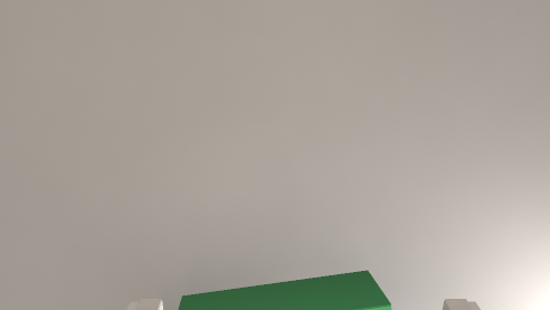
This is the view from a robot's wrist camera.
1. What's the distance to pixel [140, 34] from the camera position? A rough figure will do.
6 inches
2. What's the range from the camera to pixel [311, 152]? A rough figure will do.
6 inches
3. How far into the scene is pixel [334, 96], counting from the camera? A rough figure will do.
6 inches
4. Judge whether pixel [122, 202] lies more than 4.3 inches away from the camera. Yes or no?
yes
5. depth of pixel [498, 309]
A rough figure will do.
7 inches
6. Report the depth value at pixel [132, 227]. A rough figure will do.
6 inches
